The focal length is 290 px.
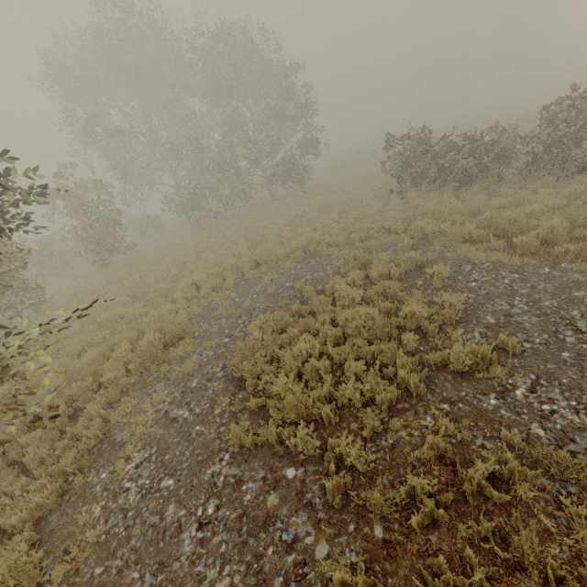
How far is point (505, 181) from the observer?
1414cm

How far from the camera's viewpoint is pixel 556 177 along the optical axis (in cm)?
1330

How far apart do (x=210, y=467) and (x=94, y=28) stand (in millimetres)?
26298

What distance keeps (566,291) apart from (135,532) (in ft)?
32.0

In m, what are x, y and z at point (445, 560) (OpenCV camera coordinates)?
(1.59, 2.80, 3.07)

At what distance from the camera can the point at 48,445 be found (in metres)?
6.17

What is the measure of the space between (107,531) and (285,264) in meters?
9.92

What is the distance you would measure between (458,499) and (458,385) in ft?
6.51

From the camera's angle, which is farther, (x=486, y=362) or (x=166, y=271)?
(x=166, y=271)

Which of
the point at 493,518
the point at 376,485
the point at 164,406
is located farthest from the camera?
the point at 164,406

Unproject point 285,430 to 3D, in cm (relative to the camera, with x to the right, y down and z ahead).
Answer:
(-13, 236, 506)

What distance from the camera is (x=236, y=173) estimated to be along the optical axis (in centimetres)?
2169

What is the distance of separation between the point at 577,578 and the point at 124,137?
89.2 ft

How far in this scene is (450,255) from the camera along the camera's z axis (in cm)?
976

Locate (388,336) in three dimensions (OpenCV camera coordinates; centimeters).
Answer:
(221, 99, 684)

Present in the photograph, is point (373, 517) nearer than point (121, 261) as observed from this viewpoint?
Yes

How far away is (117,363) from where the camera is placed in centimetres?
832

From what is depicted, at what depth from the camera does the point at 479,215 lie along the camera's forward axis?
1094cm

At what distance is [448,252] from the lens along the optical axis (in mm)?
9977

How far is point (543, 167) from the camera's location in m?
13.4

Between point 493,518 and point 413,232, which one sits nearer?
point 493,518

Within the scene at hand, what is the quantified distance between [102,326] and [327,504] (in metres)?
10.8

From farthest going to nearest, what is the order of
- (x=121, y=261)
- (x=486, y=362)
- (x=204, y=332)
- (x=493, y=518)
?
1. (x=121, y=261)
2. (x=204, y=332)
3. (x=486, y=362)
4. (x=493, y=518)
